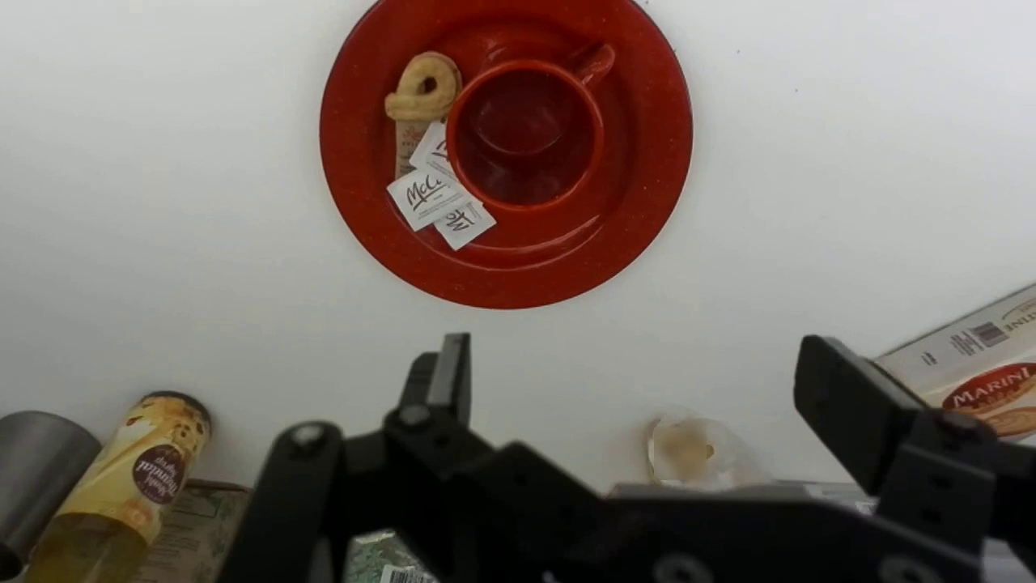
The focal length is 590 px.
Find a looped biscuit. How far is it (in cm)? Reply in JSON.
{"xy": [417, 105], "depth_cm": 40.1}
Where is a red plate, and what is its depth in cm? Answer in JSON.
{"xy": [656, 162], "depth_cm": 42.3}
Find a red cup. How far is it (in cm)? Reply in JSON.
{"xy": [527, 134], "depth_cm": 42.2}
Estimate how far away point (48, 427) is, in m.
0.616
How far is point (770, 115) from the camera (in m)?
0.420
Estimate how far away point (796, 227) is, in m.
0.471
